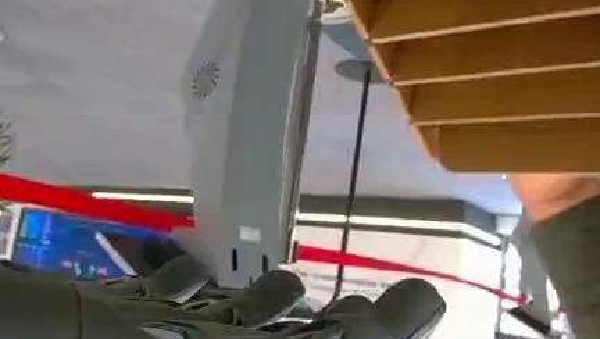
Point [592, 200] further away than point [515, 142]? True or false?
True
What's the 3D distance point [515, 142] to point [592, 200] (inches)? Digits only.
20.5
Estimate depth: point [553, 3]. Use inches. Digits only.
8.4
What's the length of the vector from point [457, 164] to point [514, 149] (inches)? Digits only.
1.1
